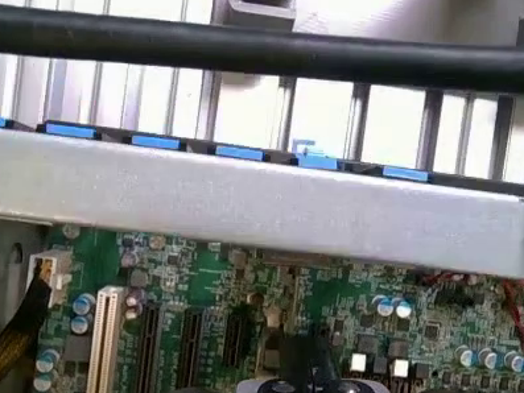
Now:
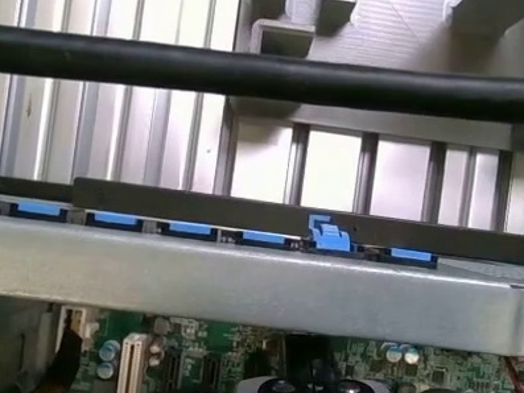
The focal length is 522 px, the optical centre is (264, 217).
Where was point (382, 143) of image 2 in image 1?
[374, 87]
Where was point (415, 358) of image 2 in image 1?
[407, 311]
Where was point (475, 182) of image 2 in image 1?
[473, 131]
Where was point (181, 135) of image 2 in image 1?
[161, 80]
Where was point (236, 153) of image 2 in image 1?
[220, 99]
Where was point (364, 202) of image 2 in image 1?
[356, 150]
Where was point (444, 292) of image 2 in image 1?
[443, 205]
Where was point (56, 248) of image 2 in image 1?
out of view
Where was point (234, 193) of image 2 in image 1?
[217, 138]
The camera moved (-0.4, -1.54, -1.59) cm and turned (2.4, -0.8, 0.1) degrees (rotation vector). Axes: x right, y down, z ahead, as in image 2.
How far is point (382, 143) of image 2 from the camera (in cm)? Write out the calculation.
In image 1: (374, 87)
Lens distortion: small
Corrected for the turn = (374, 87) rotated by (-2.4, 0.8, -0.1) degrees = (380, 109)
Disparity in y = 109 - 143 = -34 px
Pixels from centre = 109 - 217 = -108 px
Depth = (focal length * move down - pixels from centre * move ahead) / disparity = (522 * (-1.54) - (-108) * (-1.59)) / (-34) = (-803.88 - 171.72) / (-34) = -975.6 / (-34) = 28.7 cm
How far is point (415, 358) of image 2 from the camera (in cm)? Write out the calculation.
In image 1: (407, 311)
Lens distortion: small
Corrected for the turn = (407, 311) rotated by (-2.4, 0.8, -0.1) degrees = (416, 334)
Disparity in y = 334 - 358 = -24 px
Pixels from centre = 334 - 217 = 117 px
Depth = (focal length * move down - pixels from centre * move ahead) / disparity = (522 * (-1.54) - 117 * (-1.59)) / (-24) = (-803.88 - (-186.03)) / (-24) = -617.85 / (-24) = 25.7 cm
